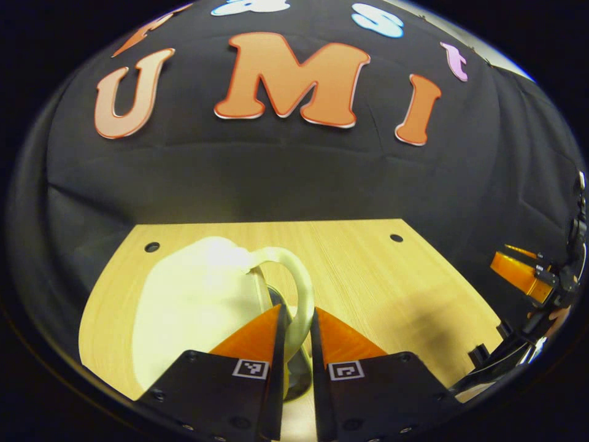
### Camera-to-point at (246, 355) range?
~7.0 centimeters

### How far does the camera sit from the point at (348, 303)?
~43.9 centimeters

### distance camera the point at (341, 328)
~9.9 centimeters

